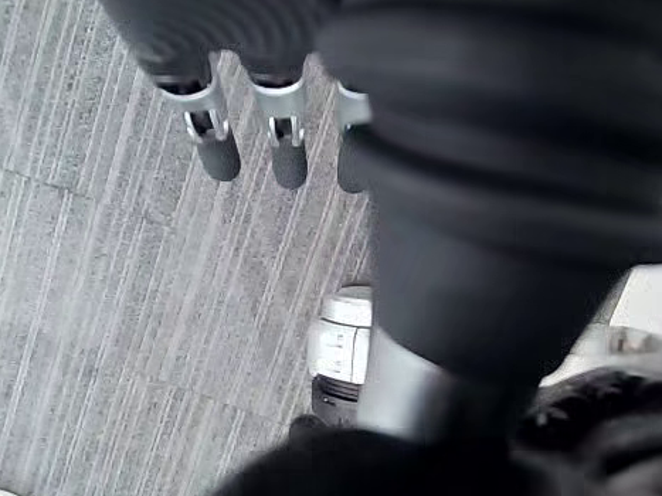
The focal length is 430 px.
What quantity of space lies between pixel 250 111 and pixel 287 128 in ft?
1.230

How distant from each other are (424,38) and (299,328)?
0.521 m

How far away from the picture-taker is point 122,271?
1.817 ft

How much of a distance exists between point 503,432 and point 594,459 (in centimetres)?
5.1

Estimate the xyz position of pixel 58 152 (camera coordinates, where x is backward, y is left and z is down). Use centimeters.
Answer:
(-53.4, 32.8, -11.7)

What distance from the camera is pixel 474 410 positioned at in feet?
0.244

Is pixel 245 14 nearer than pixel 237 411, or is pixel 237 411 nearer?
pixel 245 14

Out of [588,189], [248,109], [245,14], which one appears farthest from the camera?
[248,109]

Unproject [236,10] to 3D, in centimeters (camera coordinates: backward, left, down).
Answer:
(-8.1, 1.8, -4.5)

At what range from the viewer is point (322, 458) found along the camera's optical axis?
0.081 m

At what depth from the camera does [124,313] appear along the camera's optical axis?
0.563 metres

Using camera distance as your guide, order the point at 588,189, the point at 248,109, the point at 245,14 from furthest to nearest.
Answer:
the point at 248,109 → the point at 245,14 → the point at 588,189

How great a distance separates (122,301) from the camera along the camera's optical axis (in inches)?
22.04

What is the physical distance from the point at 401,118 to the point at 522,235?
23 mm

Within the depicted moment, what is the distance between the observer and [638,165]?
5.6 cm

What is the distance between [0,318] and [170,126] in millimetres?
333

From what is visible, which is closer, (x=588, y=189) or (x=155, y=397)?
(x=588, y=189)

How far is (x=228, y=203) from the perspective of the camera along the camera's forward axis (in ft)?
1.753

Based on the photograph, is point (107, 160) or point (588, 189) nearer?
point (588, 189)

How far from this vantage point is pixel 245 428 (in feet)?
1.911

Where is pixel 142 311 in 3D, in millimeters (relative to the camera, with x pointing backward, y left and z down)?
(-561, 238, 80)

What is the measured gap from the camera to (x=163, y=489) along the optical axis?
603 mm

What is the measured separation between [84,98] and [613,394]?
1.939ft
